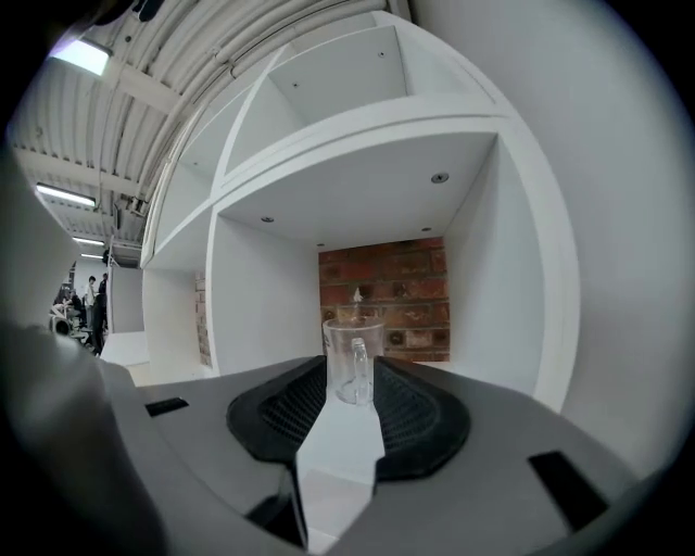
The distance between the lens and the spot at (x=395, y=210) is 0.182 m.
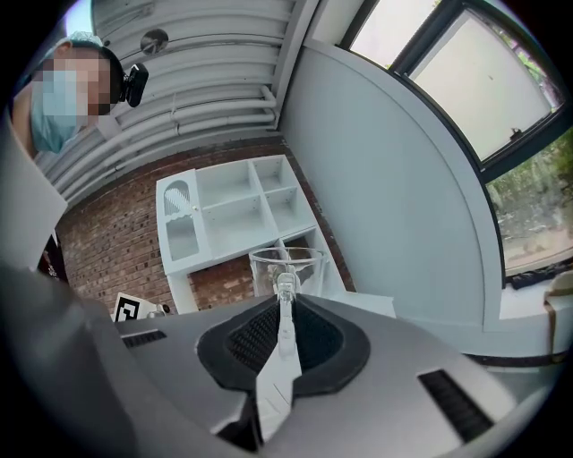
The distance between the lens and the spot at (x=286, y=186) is 1.166 m.
